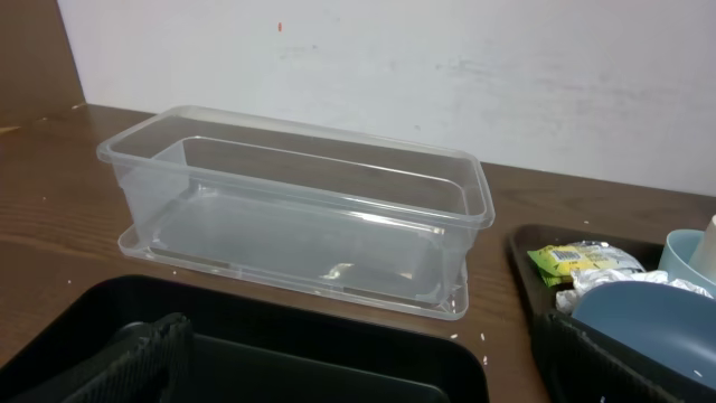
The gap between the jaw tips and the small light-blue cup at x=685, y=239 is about 17 inches.
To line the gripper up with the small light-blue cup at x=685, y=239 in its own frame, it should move 13 inches right and 5 inches down.
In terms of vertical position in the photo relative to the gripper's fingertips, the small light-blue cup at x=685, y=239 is further up.
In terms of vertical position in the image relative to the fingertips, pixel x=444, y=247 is further up.
